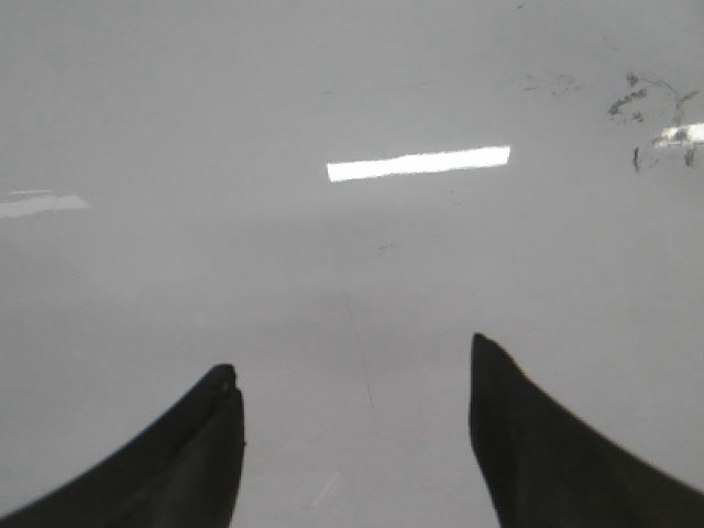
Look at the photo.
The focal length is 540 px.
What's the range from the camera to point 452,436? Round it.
Its depth is about 0.36 m.

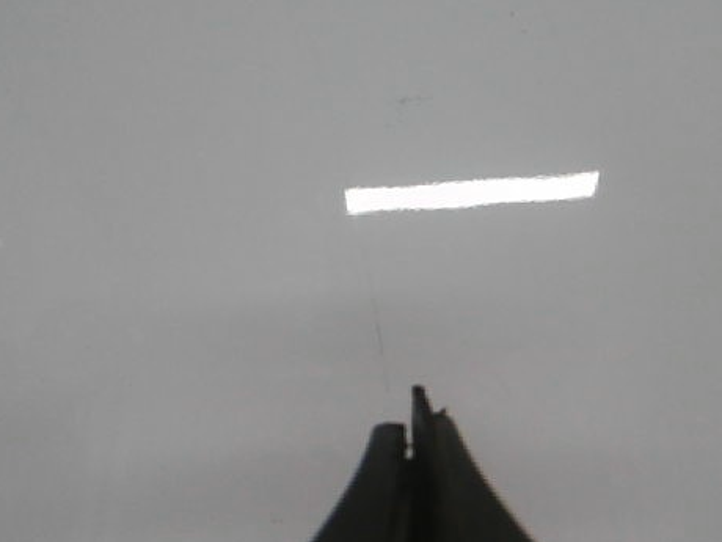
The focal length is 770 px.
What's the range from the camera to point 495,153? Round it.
Its depth is about 0.32 m.

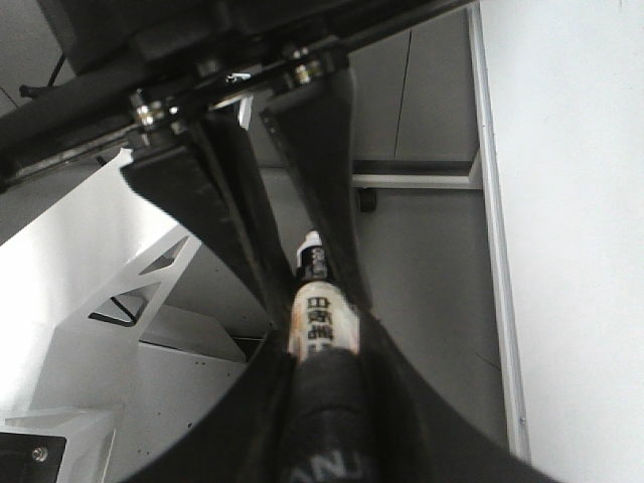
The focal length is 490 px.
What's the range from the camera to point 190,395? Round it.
Its depth is about 0.64 m.

